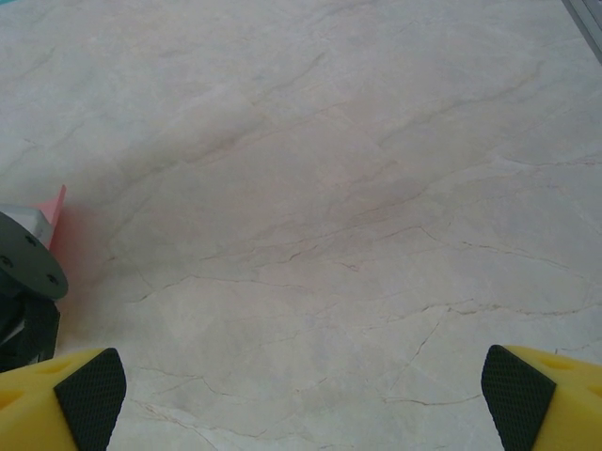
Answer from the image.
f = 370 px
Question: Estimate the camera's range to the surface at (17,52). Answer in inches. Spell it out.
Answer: nineteen inches

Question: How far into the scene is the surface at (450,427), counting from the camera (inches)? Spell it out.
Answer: ten inches

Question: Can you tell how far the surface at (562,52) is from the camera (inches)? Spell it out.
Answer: thirteen inches

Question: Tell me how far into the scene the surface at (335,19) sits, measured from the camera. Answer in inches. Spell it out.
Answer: sixteen inches

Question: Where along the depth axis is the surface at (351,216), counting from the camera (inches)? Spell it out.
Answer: thirteen inches

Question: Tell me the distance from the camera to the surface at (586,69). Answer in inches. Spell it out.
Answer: thirteen inches

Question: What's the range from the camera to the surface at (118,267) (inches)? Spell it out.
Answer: fourteen inches

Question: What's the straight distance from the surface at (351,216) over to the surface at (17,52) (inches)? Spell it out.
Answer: nineteen inches

